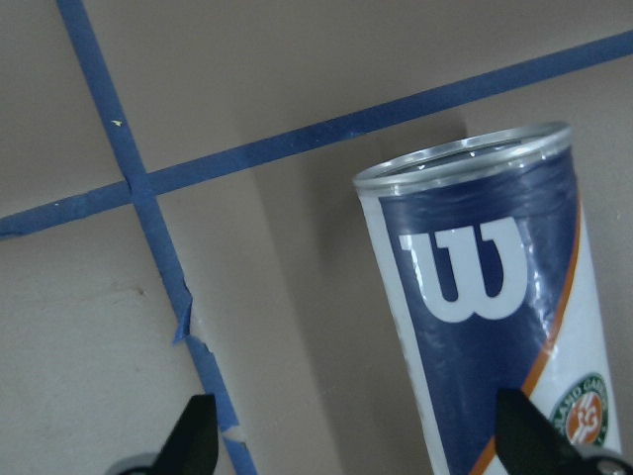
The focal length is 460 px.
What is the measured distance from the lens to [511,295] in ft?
0.472

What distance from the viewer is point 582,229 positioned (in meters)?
0.163

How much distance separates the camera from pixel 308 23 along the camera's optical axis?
19.1cm

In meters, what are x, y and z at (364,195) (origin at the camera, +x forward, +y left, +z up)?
(0.158, -0.015, 0.014)

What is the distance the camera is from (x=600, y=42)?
7.92 inches

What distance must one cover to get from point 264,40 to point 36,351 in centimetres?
17.2

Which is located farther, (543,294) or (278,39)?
(278,39)

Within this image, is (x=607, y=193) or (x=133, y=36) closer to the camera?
(x=133, y=36)

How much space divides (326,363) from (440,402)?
70mm

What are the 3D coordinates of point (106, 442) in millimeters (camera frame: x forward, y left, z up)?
(218, 103, -100)

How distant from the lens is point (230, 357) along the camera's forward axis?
21.5 cm

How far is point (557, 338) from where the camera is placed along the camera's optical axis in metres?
0.151

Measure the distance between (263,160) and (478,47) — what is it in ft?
0.346

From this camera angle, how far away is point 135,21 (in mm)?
186

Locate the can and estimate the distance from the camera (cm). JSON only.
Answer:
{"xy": [495, 316], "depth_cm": 14.5}

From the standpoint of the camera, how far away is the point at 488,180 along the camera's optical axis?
0.136 m

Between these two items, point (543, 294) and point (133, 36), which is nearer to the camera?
point (543, 294)

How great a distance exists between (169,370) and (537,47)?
0.726 ft
